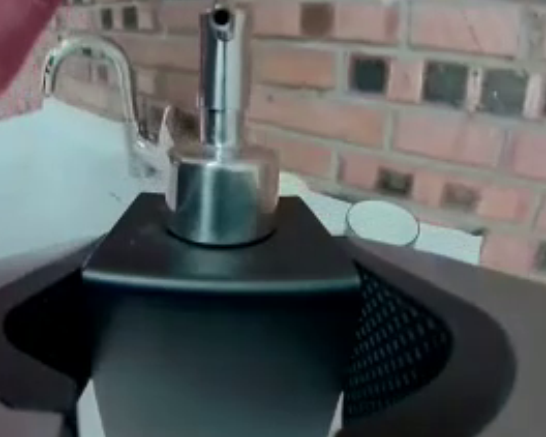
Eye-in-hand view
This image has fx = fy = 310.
the point at (156, 23) distance from lens: 0.420 meters
closer to viewer the soap dispenser located at (222, 365) vs the point at (389, 61): The soap dispenser located at (222, 365)
Euclidean distance the soap dispenser located at (222, 365) to the point at (211, 315): 0.020 meters
